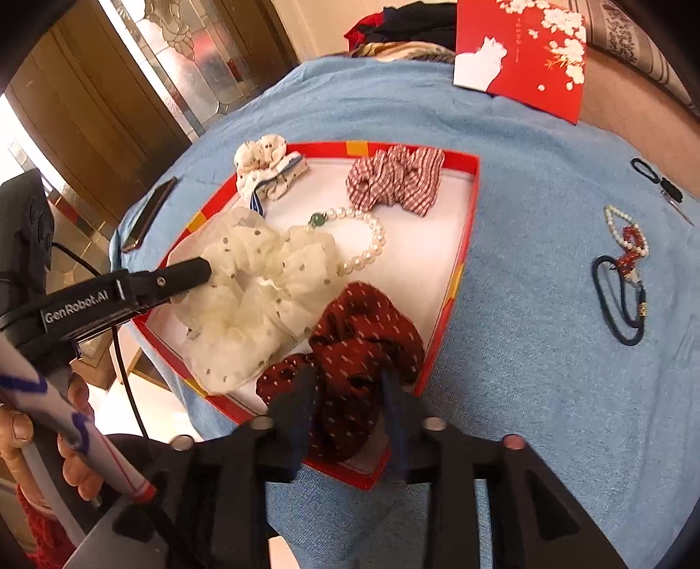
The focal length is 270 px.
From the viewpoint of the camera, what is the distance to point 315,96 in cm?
42.0

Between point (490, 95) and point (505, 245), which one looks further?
point (490, 95)

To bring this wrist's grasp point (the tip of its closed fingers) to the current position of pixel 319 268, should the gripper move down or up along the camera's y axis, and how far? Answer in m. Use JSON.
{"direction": "up", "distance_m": 0.057}

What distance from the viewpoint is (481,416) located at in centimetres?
13.2

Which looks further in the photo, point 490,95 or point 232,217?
point 490,95

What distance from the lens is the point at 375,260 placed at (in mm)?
194

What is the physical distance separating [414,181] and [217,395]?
21.7 centimetres

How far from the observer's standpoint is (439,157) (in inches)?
7.76

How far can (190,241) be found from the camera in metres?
0.229

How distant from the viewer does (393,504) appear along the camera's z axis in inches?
4.76

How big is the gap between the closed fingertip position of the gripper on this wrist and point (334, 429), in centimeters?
2.7

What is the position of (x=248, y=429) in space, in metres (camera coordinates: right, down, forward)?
(-0.031, 0.040, 0.075)

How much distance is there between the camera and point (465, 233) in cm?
17.9

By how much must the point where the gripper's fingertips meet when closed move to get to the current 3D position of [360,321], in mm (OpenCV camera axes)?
(6, -27, 5)

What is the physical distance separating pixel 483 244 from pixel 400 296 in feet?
0.269

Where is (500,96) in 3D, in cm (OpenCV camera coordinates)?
(26.1, -34.8, 29.4)

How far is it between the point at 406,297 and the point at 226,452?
14.2cm

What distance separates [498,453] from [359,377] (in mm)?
70

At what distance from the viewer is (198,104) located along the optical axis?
2.146 ft

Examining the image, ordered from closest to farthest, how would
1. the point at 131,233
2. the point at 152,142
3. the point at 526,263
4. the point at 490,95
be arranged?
the point at 526,263, the point at 490,95, the point at 131,233, the point at 152,142

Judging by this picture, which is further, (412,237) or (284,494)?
(412,237)

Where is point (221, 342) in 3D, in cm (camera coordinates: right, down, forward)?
(-8.0, 2.5, 15.8)

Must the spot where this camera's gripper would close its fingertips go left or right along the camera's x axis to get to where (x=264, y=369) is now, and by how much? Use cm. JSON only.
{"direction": "left", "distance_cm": 4.9}

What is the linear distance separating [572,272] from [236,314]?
0.823 feet

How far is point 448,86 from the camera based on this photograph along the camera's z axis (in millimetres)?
336

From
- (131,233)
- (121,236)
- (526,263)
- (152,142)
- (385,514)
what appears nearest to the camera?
(385,514)

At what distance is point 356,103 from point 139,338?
467mm
